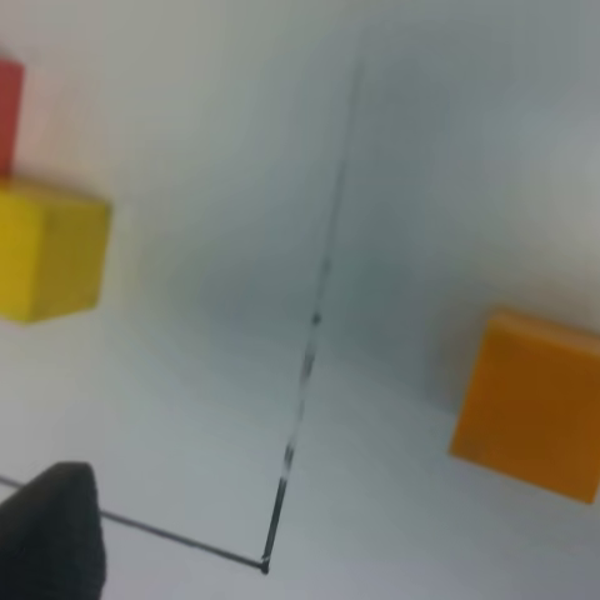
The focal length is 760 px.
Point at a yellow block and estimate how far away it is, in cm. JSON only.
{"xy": [24, 240], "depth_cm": 24.2}
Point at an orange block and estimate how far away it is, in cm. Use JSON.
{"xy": [551, 384], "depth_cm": 20.3}
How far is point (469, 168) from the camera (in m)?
0.23
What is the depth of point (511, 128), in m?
0.23
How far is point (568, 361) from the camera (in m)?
0.20
